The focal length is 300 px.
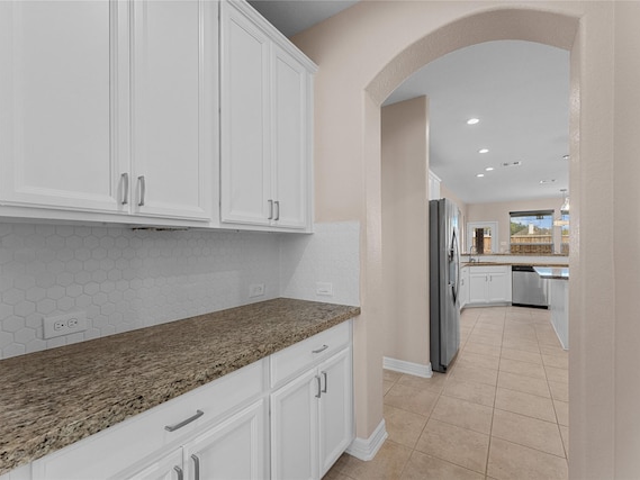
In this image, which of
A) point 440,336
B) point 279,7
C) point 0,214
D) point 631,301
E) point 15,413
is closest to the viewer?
point 15,413

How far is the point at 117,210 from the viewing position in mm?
1069

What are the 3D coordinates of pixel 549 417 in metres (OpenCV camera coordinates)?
(1.70, 1.32, 2.15)

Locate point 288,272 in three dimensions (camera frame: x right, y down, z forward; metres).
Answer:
(-0.22, 0.23, 2.15)

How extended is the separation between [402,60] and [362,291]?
1.41 meters

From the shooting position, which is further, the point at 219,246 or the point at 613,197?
the point at 219,246

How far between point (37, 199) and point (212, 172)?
24.5 inches

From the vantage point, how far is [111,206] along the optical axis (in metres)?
1.06

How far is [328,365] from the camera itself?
1.58 metres

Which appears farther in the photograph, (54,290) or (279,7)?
(279,7)

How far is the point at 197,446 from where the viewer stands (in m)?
0.94

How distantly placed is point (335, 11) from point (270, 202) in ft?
4.45

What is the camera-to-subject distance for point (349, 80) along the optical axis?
1.89 metres

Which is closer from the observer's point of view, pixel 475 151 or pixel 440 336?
pixel 440 336

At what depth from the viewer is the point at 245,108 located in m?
1.55

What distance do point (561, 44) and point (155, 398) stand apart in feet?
7.34

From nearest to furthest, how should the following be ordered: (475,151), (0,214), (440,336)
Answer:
1. (0,214)
2. (440,336)
3. (475,151)

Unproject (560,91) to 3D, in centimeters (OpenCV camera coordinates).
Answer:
(233, -143, 280)

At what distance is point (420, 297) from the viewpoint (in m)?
2.93

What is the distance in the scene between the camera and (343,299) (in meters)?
1.89

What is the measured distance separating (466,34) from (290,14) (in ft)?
3.64

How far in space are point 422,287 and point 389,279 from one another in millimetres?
350

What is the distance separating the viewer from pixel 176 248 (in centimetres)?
159
